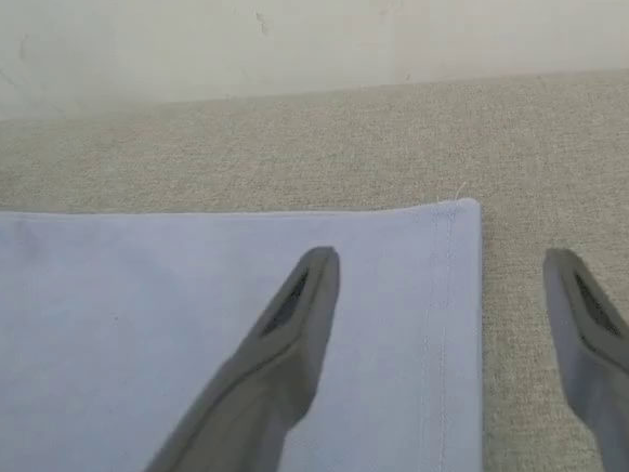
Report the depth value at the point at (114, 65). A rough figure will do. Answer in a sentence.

The camera is separated from the point at (114, 65) by 57 centimeters.

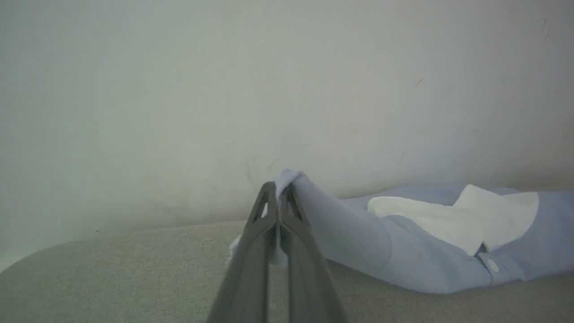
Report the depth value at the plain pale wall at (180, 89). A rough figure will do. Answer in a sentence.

The camera is separated from the plain pale wall at (180, 89) by 27 centimeters.

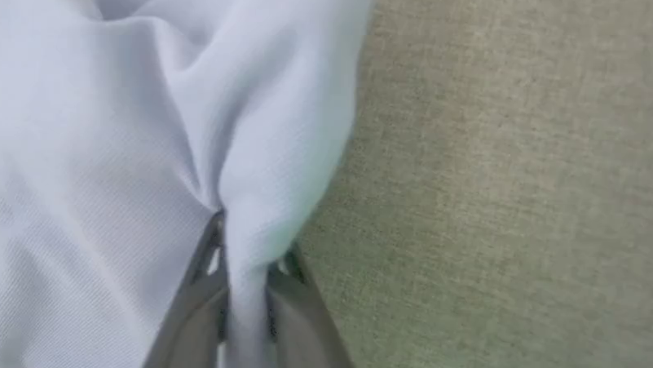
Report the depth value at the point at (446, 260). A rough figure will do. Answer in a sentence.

The camera is separated from the point at (446, 260) by 13 centimeters.

